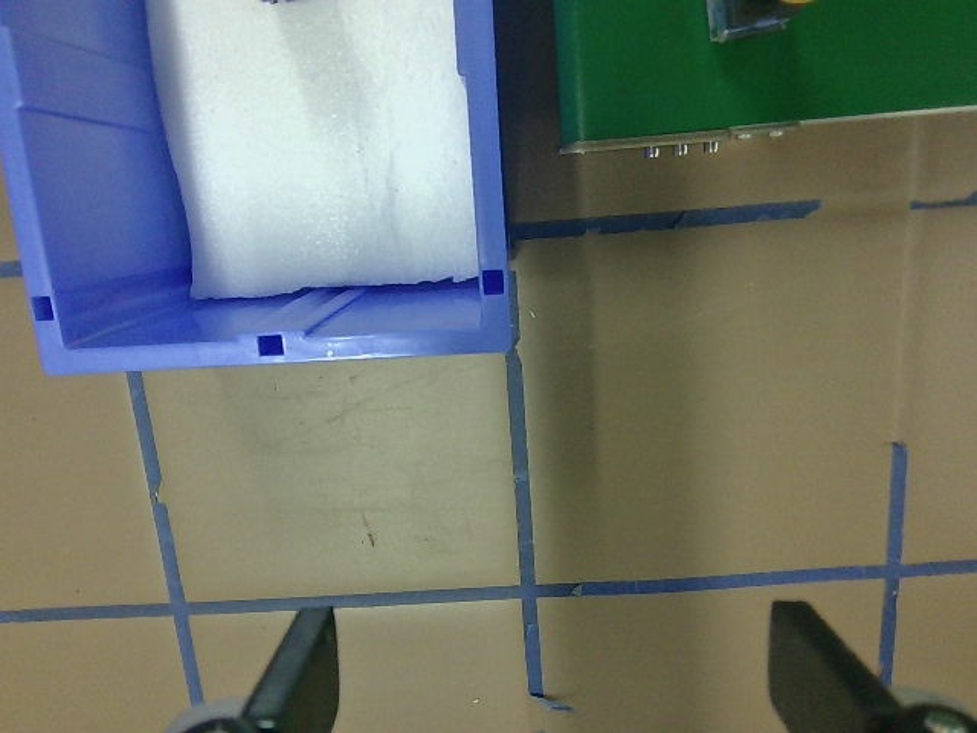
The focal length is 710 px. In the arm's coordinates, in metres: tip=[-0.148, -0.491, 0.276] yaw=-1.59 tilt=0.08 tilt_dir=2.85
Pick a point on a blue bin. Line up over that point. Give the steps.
Blue bin: at (99, 220)
Spot straight below the gripper: (525, 373)
Offset right in the image ≈ -0.199 m
Offset up in the image ≈ 0.096 m
Image right, in the arm's axes = (cos(yaw), sin(yaw)) = (cos(-1.59), sin(-1.59)) = (-0.019, -1.000)
Image up, in the arm's axes = (-sin(yaw), cos(yaw)) = (1.000, -0.019)
Move = offset right × image right + offset up × image up = -0.199 × (-0.019, -1.000) + 0.096 × (1.000, -0.019) = (0.100, 0.197) m
Goal = tip + move = (-0.148, -0.491) + (0.100, 0.197) = (-0.048, -0.294) m
Length of the move = √(0.100² + 0.197²) = 0.221 m
Lined up to begin with (within 0.02 m)? 0.221 ≥ 0.02, so no
